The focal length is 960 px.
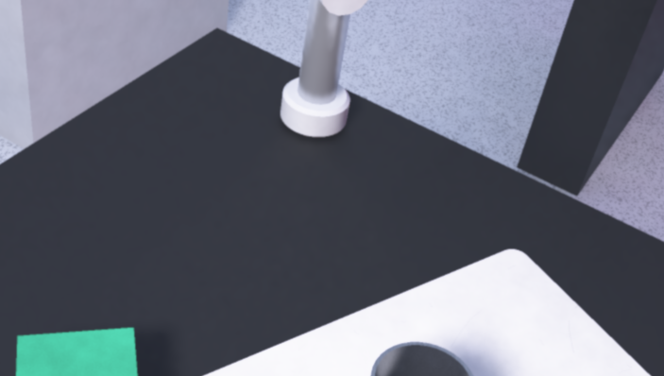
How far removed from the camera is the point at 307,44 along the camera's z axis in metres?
0.974

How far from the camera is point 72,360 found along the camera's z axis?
2.288ft

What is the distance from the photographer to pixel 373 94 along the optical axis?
266.8 cm

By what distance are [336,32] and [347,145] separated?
12.8cm

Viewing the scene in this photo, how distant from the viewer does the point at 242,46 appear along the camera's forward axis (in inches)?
44.74

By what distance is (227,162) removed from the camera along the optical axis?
97.3 centimetres

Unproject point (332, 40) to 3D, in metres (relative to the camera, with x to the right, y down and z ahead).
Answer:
(0.000, -0.148, 0.959)

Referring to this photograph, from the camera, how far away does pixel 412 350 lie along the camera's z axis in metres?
0.682

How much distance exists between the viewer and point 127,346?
2.341 ft

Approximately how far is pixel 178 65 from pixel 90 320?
386 millimetres

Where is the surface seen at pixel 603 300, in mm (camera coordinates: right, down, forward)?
(256, 106, 896)

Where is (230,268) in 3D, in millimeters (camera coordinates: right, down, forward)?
(-91, 73, 862)

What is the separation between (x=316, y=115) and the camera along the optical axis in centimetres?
100.1

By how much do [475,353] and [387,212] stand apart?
0.186m

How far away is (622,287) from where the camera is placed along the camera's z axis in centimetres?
91.3
